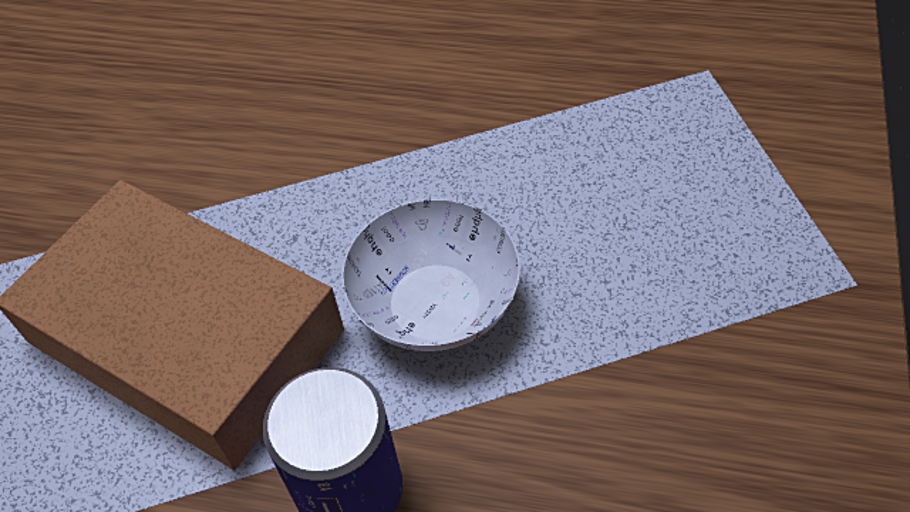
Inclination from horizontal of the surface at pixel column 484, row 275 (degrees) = 44 deg
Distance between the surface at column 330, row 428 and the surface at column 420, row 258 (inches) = 8.7 in
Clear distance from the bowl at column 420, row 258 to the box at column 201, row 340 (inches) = 0.3 in
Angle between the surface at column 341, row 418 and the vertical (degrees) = 90 deg
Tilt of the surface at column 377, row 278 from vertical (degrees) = 43 deg
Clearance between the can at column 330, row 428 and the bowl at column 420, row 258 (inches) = 2.2 in
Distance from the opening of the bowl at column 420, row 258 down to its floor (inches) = 1.8 in
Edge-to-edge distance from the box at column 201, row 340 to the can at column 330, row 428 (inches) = 1.6 in
